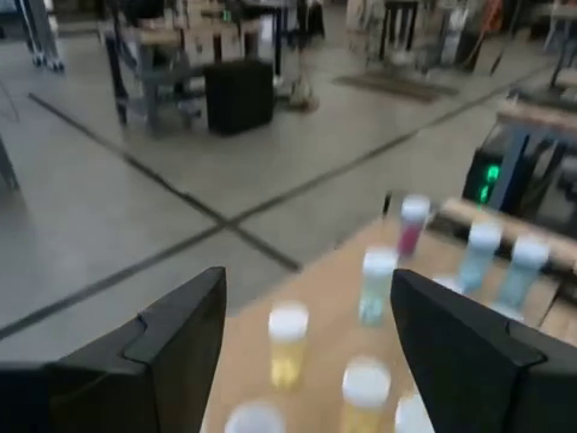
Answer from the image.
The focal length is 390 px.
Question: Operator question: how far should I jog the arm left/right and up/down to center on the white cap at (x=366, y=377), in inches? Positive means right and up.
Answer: [1.5, -4.3]

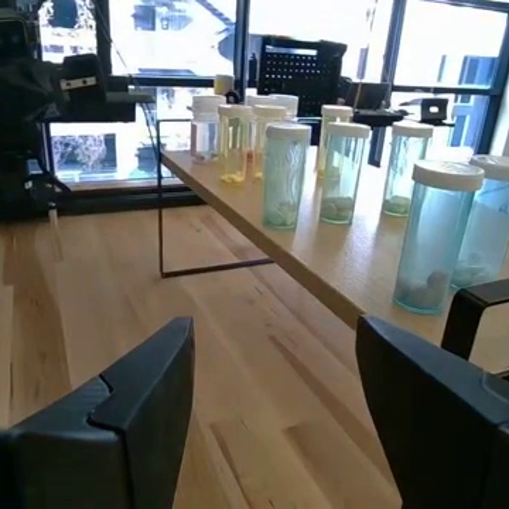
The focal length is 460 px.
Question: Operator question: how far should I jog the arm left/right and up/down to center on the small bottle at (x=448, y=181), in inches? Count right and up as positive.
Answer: [3.0, 0.7]

